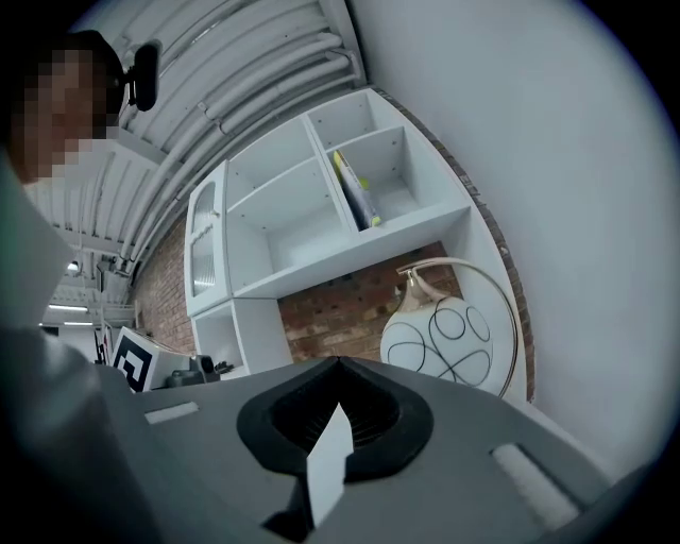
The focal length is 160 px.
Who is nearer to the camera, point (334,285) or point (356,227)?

Point (356,227).

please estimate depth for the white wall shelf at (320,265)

41.0 centimetres.

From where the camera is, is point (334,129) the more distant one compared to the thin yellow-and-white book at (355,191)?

Yes.

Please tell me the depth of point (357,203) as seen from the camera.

38.9 centimetres.

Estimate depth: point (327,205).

66.5 centimetres.

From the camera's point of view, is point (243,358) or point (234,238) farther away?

Point (234,238).

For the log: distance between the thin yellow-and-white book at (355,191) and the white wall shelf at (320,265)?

20.8 centimetres.

